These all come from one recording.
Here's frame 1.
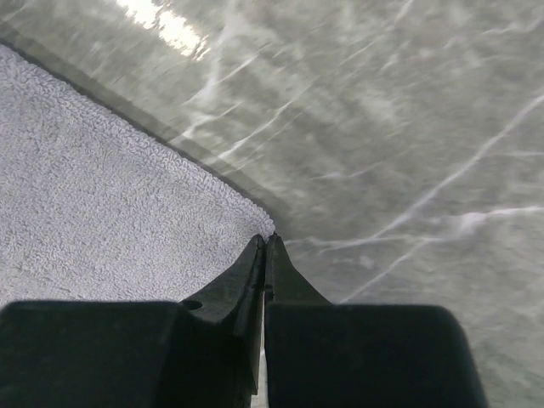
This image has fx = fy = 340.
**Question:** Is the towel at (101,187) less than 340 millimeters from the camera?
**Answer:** yes

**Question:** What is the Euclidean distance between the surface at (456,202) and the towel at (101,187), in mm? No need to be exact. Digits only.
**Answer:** 166

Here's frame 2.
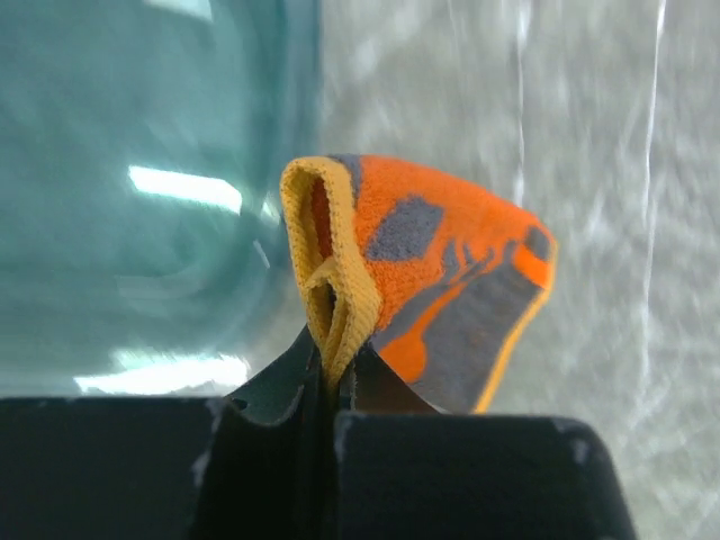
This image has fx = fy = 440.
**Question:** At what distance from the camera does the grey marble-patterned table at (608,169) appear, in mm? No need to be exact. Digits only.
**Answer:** 305

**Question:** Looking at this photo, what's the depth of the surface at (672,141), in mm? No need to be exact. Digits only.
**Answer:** 309

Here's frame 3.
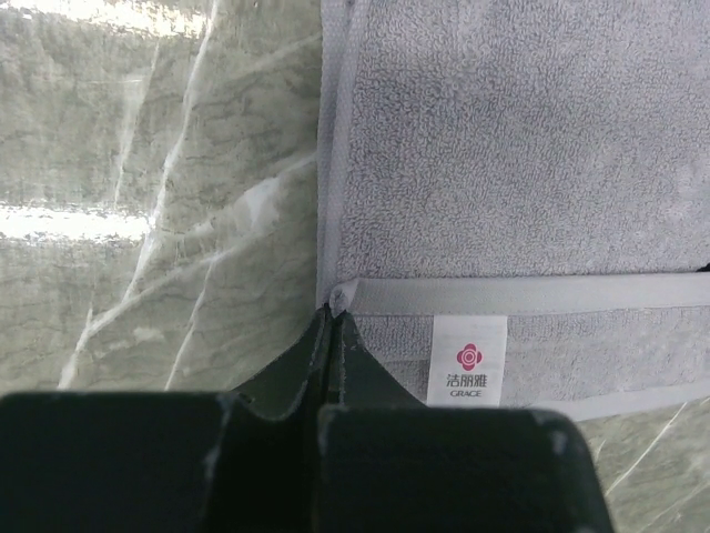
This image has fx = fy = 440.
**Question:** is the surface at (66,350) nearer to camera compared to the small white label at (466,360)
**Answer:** yes

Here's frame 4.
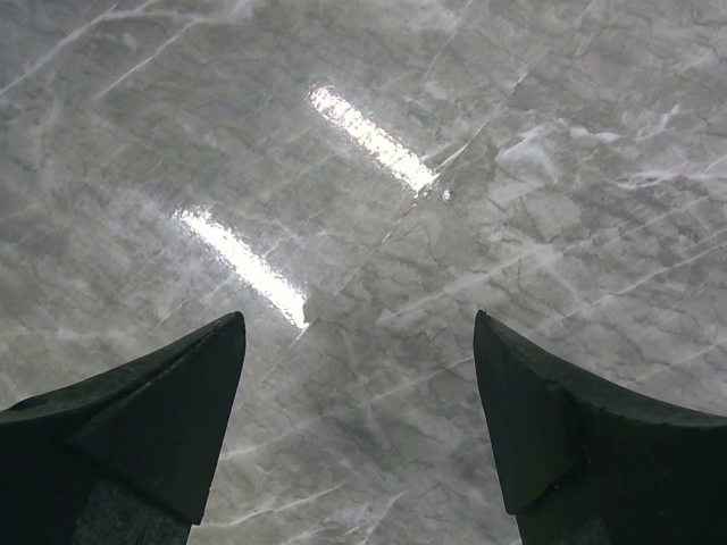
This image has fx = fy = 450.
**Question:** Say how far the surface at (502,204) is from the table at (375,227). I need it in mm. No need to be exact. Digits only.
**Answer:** 52

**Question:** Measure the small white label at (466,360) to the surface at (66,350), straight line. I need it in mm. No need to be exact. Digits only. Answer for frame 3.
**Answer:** 141

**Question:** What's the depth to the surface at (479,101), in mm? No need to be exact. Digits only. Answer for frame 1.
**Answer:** 150

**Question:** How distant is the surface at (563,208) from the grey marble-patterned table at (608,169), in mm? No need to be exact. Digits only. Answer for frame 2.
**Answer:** 43

